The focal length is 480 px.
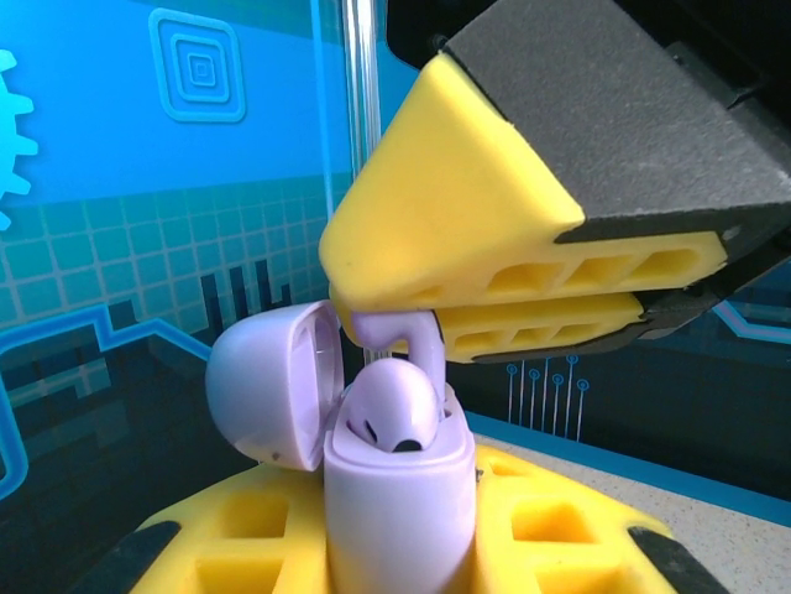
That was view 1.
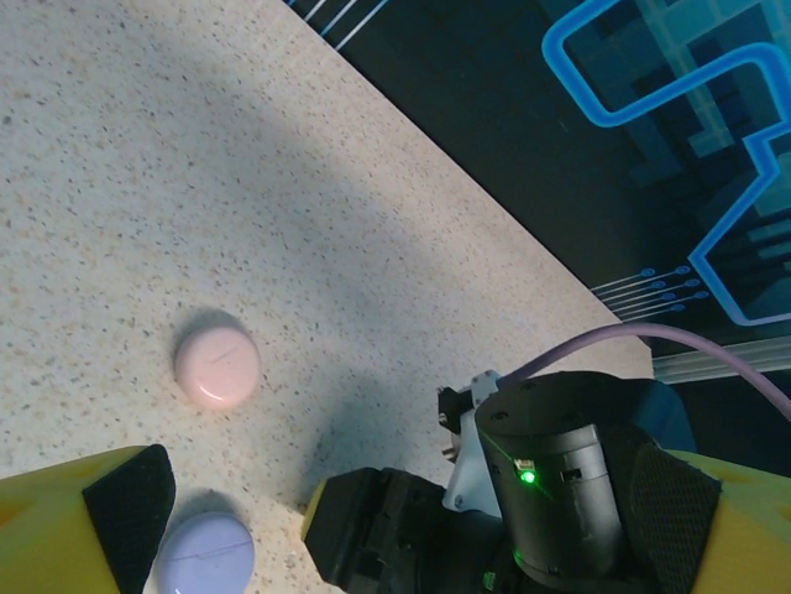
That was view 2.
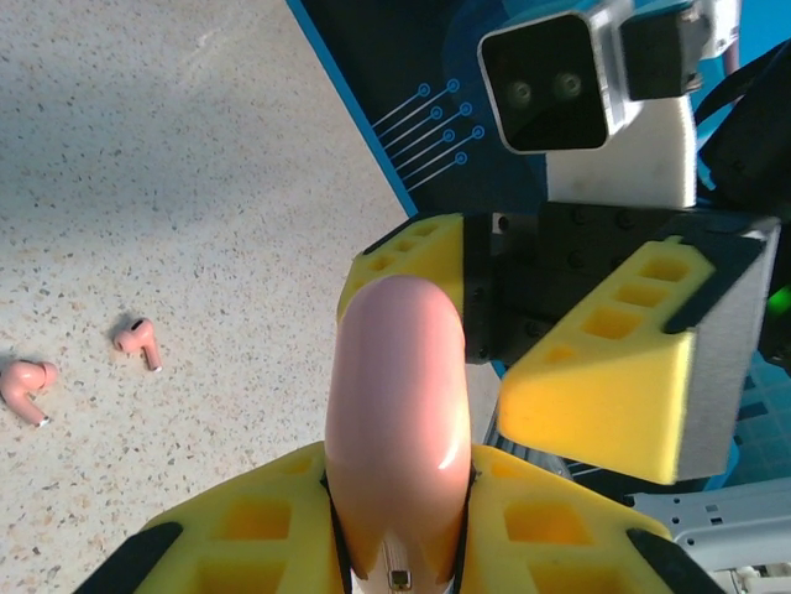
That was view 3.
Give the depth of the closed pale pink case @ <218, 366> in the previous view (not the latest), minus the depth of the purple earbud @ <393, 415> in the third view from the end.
8.4 inches.
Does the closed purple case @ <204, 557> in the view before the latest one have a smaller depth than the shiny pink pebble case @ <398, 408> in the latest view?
No.
